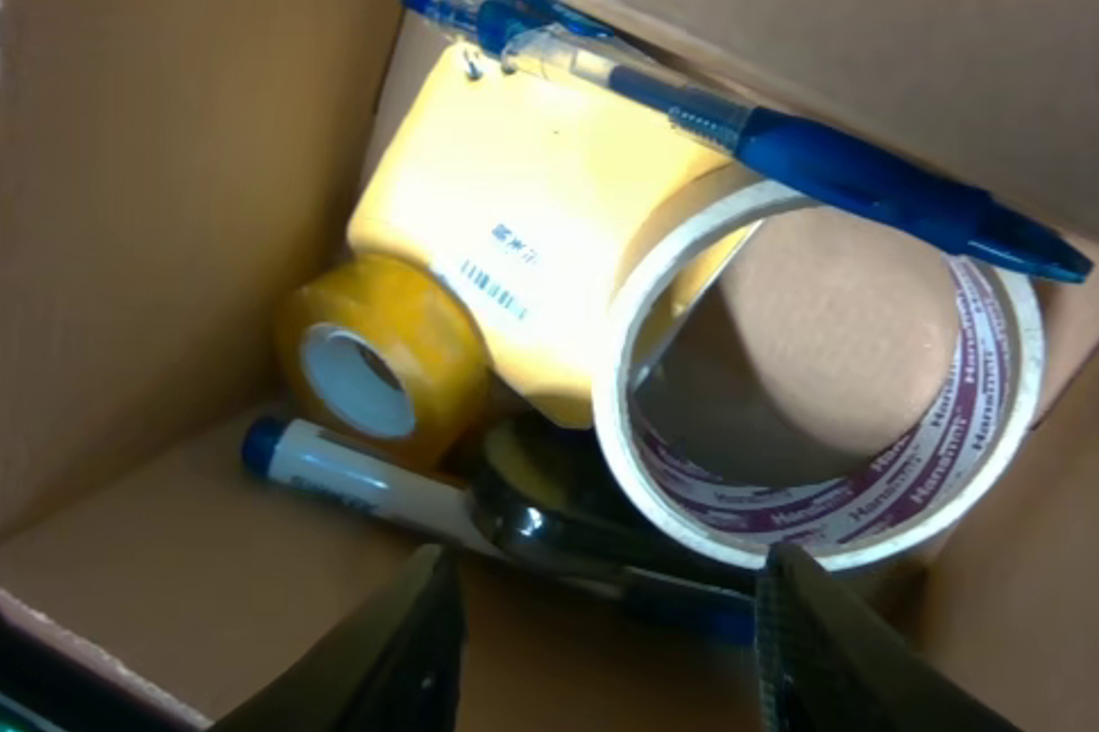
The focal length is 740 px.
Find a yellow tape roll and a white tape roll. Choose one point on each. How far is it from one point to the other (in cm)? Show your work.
Yellow tape roll: pixel (379, 345), depth ≈ 17.8 cm
White tape roll: pixel (857, 517), depth ≈ 16.5 cm
Difference across the image ≈ 11.8 cm
Depth difference = 17.8 - 16.5 = 1.3 cm
Total distance = √(difference across the image² + depth difference²) = √(11.8² + 1.3²) = 11.9 cm
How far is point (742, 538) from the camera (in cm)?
16.3
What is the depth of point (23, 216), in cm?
11.8
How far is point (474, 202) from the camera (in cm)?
17.2
